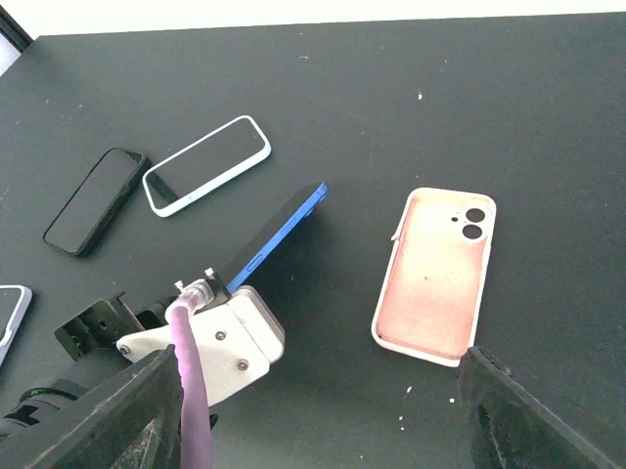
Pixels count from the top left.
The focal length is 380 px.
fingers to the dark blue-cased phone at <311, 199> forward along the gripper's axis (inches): 10
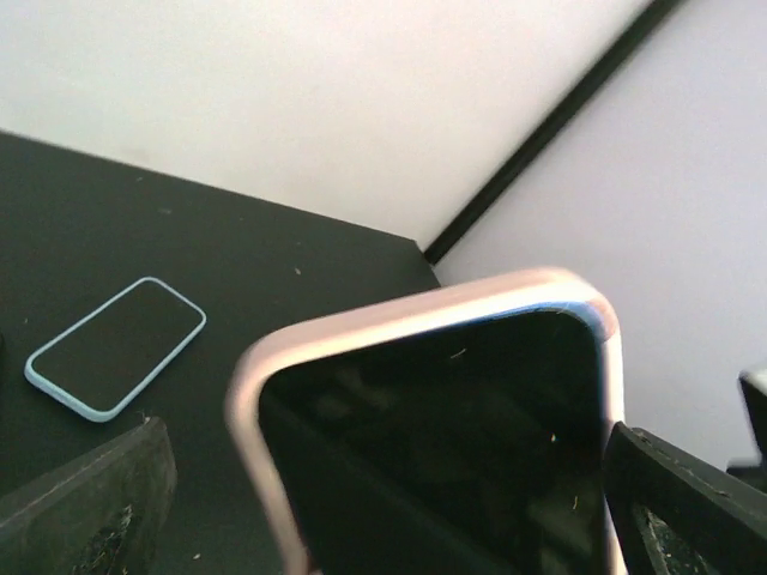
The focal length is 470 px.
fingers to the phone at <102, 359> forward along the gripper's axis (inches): 10
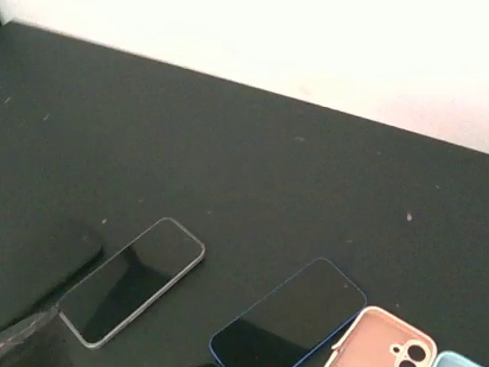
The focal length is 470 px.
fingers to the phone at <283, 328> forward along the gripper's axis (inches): 10
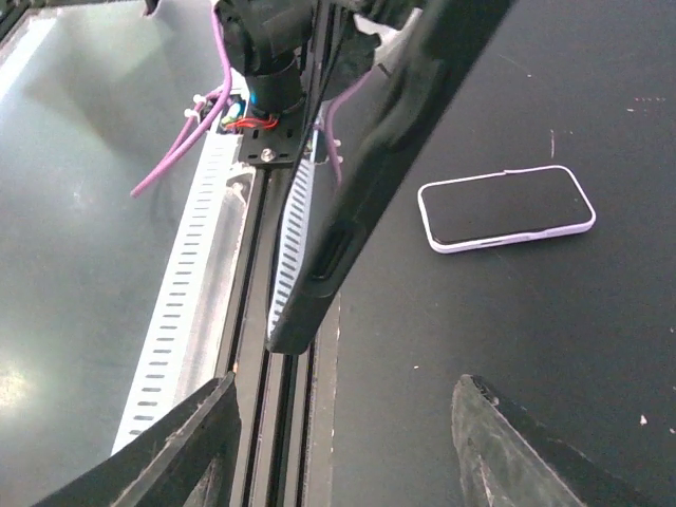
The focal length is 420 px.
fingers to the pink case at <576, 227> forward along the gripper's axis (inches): 11
